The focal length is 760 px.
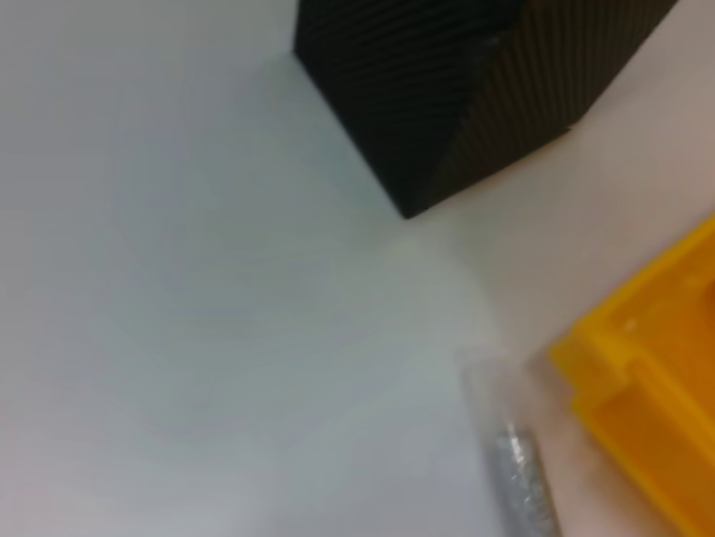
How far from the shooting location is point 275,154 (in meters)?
0.242

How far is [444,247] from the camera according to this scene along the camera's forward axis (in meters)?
0.239

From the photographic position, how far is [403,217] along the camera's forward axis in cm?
24.0

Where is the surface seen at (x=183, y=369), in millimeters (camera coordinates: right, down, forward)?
(-49, 29, 215)

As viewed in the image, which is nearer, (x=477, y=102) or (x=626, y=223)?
(x=477, y=102)

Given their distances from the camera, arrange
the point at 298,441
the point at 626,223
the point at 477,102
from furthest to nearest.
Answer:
1. the point at 626,223
2. the point at 298,441
3. the point at 477,102

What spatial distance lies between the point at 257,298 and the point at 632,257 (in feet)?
0.397

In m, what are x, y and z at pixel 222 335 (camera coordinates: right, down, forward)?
(-0.039, 0.019, 0.220)

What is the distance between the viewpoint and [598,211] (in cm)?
25.2

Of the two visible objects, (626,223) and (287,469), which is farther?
(626,223)

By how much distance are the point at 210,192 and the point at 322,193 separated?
3.5 cm

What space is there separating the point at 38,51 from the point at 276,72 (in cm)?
7.4

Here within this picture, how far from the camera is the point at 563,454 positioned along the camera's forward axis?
0.222 m

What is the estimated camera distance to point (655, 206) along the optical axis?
0.838 ft

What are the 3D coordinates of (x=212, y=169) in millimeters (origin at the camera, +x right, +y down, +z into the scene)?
(-45, -31, 237)

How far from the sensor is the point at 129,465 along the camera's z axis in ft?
0.671

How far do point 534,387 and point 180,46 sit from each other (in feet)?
0.511

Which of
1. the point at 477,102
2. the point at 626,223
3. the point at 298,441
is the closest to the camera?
the point at 477,102

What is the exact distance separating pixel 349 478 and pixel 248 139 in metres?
0.109

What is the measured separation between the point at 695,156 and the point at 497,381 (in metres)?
0.110

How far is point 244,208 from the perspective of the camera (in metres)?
0.234

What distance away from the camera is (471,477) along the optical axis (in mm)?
217
